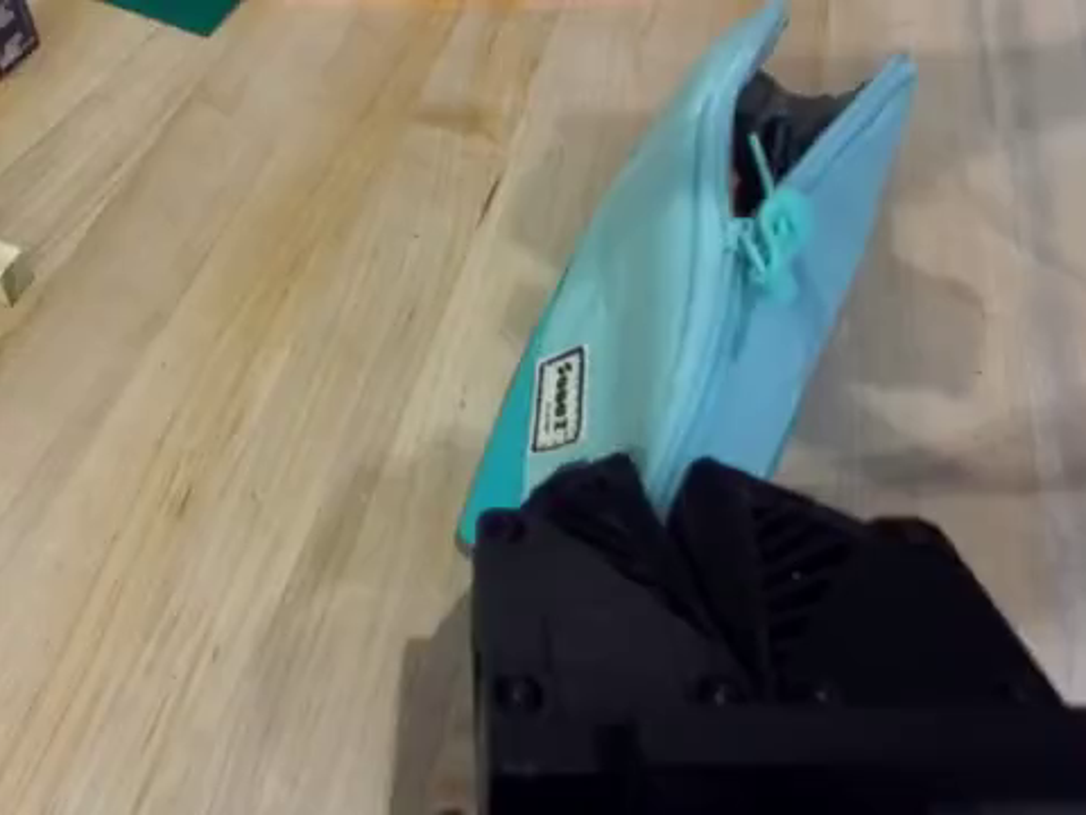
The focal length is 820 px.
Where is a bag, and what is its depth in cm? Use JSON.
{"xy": [670, 340], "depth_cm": 21.0}
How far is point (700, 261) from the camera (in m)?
0.217
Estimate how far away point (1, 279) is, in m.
0.278
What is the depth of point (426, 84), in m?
0.376
